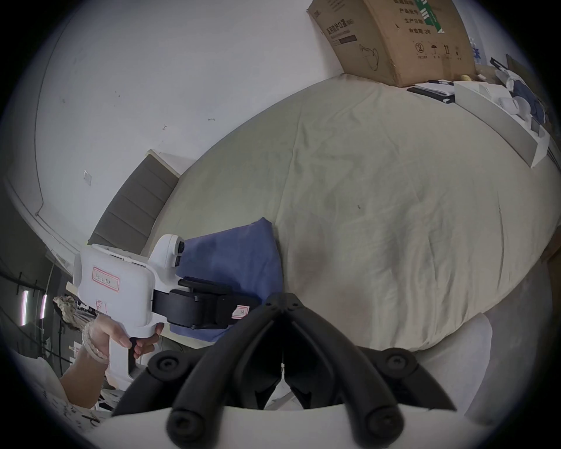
Figure out whether the point at <298, 129> or the point at <311, 287> is nearer the camera. Answer in a sentence. -> That's the point at <311, 287>.
Tell me how far into the scene the point at <379, 301> sits, measured from the camera. Tell me briefly. -> 14.5 cm.
The point at <248, 94> vs the point at <383, 96>, which is nearer the lens? Answer in a sentence. -> The point at <383, 96> is nearer.
how far away is the point at <176, 142> from the camera in this shot
Tell me briefly. -> Looks like 103.7 cm.
What is the true 3D distance from the point at <248, 94> to the point at <311, 287>? Tell me briefly. -> About 113.3 cm.
